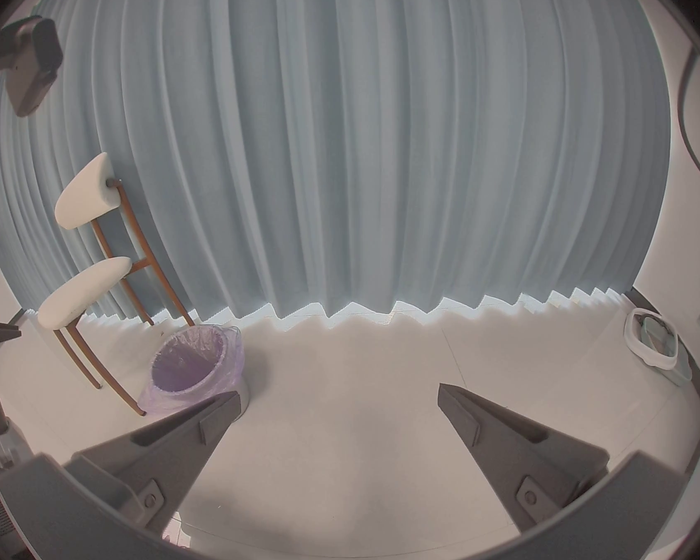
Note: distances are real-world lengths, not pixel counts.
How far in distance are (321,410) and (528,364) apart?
2.478ft

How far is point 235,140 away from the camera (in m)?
0.48

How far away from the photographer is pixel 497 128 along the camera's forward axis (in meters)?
0.49

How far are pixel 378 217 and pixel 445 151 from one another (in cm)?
27.9

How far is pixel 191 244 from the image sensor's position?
2.320 feet

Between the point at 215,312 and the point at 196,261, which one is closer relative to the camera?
the point at 196,261

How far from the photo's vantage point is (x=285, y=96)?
1.578 feet

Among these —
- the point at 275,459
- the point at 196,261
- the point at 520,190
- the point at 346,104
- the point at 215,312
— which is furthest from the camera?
the point at 215,312

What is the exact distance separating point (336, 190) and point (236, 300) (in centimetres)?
58.4

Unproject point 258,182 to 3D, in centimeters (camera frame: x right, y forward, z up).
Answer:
(-27.0, 57.5, 28.9)

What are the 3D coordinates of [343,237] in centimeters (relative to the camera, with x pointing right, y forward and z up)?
(-2.3, 72.3, 14.3)

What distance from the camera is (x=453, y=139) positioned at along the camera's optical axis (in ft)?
1.69

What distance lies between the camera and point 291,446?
46.6cm

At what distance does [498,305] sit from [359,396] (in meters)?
0.77

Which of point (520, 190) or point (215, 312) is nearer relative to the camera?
point (520, 190)

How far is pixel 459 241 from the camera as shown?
70.3 centimetres

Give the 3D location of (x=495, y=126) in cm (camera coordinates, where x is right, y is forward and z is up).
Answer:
(43.6, 48.8, 45.9)

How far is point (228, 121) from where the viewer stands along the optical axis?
1.473 feet

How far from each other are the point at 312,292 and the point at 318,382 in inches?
15.04

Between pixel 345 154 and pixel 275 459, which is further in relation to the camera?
pixel 345 154

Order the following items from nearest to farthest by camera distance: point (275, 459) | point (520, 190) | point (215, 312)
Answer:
point (275, 459) → point (520, 190) → point (215, 312)

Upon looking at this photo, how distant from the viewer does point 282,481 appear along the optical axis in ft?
1.27

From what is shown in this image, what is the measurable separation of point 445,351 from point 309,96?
887mm
